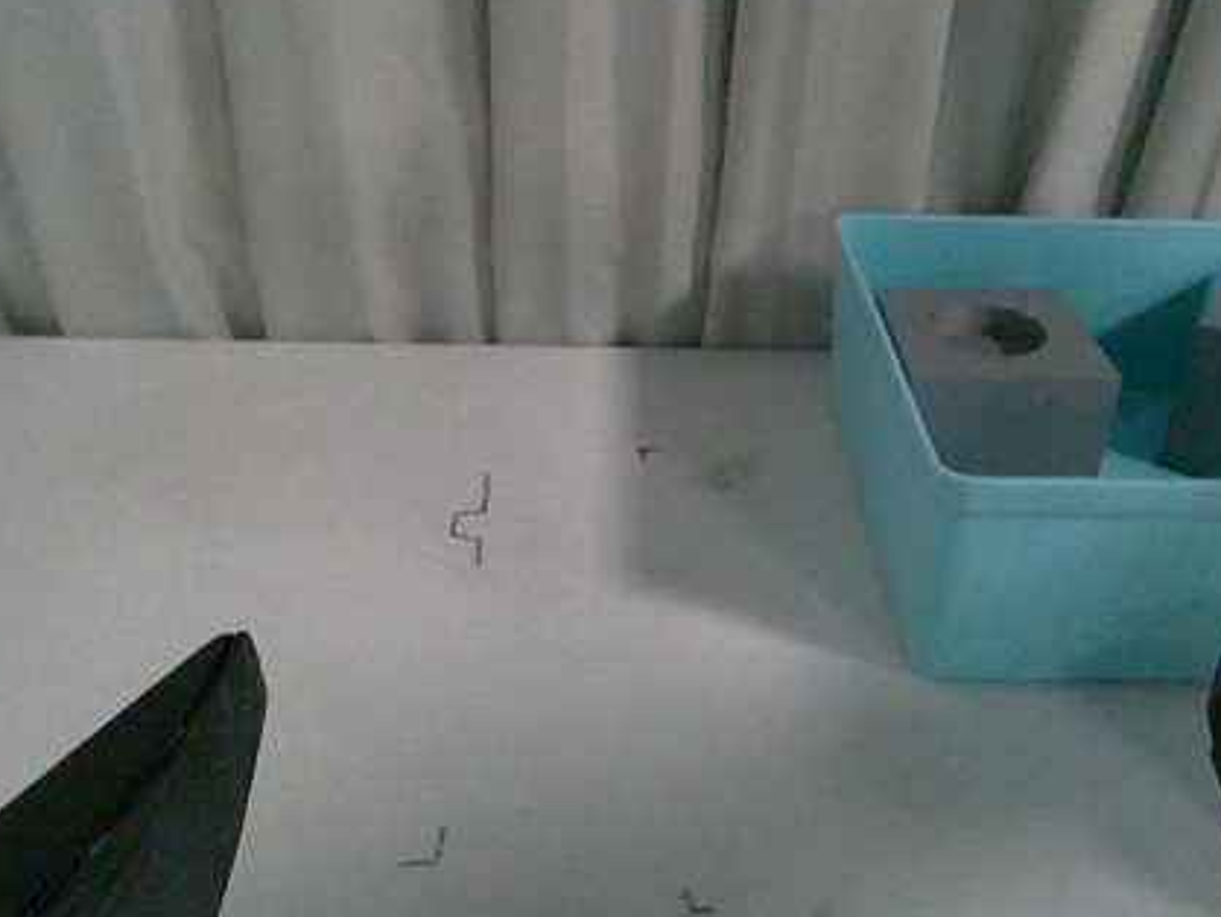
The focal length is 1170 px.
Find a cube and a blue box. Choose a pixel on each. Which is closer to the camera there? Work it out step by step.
Cube: pixel (1012, 381), depth ~ 48.9 cm
Blue box: pixel (1117, 573), depth ~ 41.8 cm
Depths: 41.8 < 48.9
Closer to the camera: blue box
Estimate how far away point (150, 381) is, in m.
0.639
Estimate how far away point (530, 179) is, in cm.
61.0
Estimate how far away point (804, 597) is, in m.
0.499
